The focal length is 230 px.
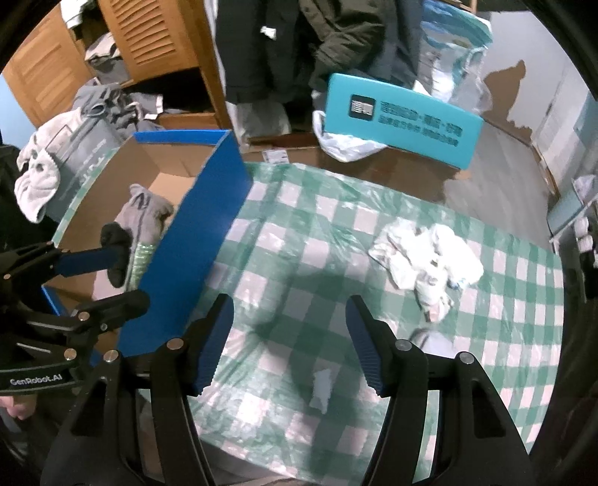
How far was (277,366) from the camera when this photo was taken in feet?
0.761

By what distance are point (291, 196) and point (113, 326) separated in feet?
0.869

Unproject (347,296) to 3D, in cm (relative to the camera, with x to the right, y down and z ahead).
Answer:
(6.9, 6.5, 26.5)

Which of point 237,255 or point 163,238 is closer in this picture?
point 163,238

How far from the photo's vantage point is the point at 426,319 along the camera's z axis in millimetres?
243

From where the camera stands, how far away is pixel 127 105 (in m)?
0.680

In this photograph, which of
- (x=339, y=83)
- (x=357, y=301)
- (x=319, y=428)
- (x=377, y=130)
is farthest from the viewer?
(x=377, y=130)

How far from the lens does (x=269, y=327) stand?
0.250m

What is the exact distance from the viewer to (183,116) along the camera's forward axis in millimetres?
766

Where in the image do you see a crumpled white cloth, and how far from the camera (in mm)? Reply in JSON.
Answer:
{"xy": [429, 257], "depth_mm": 231}

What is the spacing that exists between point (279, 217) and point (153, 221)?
0.193 metres

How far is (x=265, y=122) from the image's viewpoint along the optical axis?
2.383 ft

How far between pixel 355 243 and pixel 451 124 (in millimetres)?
348

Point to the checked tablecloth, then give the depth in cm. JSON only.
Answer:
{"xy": [299, 284], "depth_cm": 27.1}

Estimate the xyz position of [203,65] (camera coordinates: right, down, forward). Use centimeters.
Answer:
(-27.5, -56.5, 54.0)

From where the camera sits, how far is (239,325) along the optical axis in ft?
0.809

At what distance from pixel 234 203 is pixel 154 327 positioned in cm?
19.1

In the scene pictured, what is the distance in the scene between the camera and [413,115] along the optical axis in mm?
361

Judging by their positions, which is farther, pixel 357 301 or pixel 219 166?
pixel 219 166
